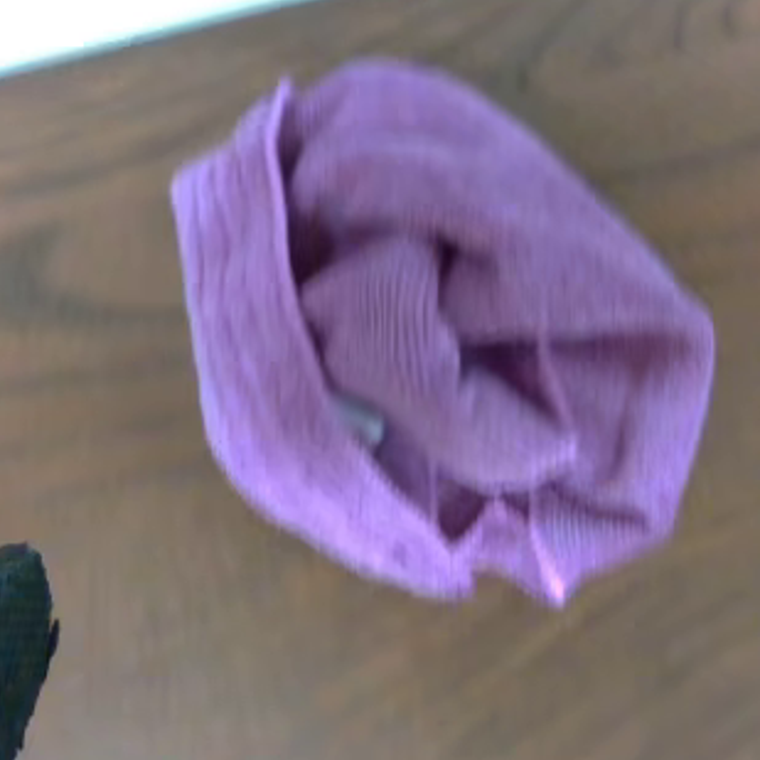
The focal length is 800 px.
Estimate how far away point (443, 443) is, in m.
0.189
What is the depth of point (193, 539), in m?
0.237
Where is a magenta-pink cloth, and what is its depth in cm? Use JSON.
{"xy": [429, 293], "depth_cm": 18.5}
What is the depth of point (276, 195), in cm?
20.4
